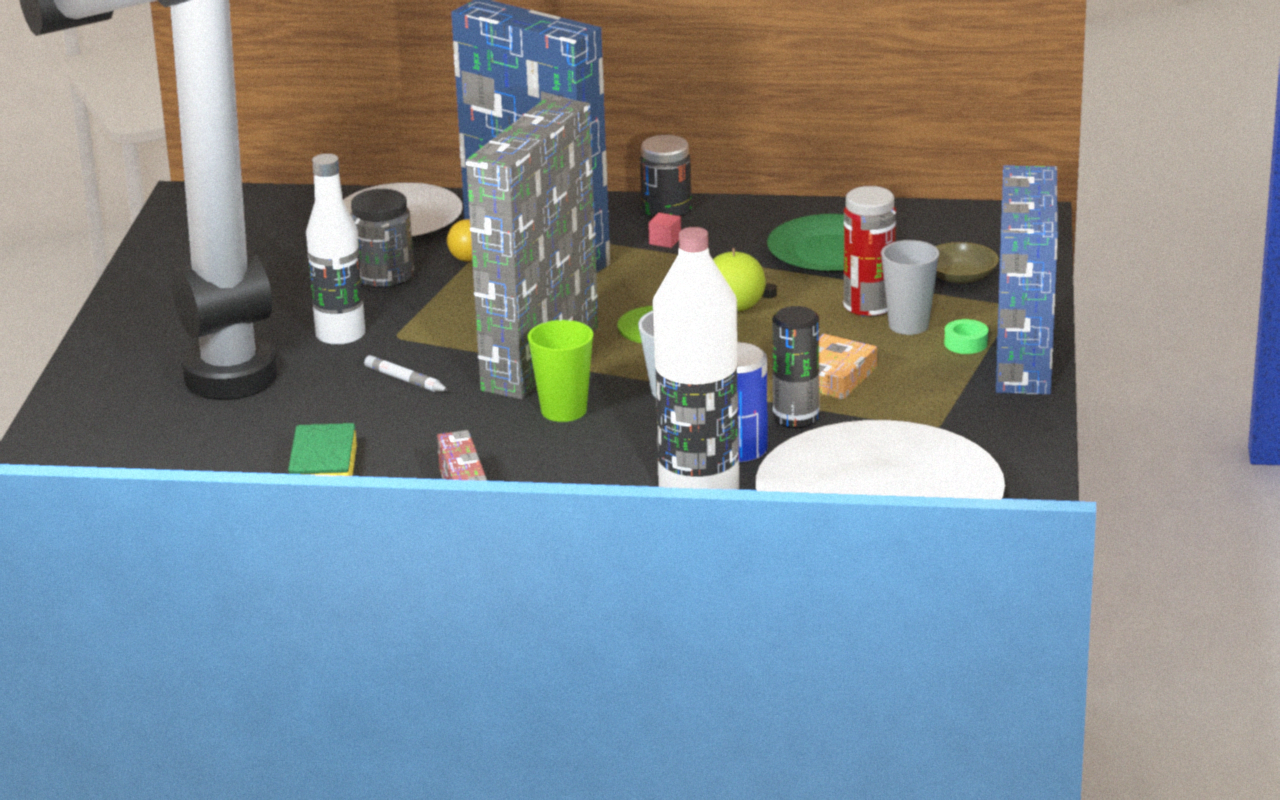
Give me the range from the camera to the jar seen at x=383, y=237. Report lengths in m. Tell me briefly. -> I'd say 3.67 m.
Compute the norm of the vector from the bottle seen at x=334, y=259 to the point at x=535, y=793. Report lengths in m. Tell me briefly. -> About 0.71 m, straight-line.
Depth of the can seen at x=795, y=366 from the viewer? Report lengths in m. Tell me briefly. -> Maybe 3.33 m.
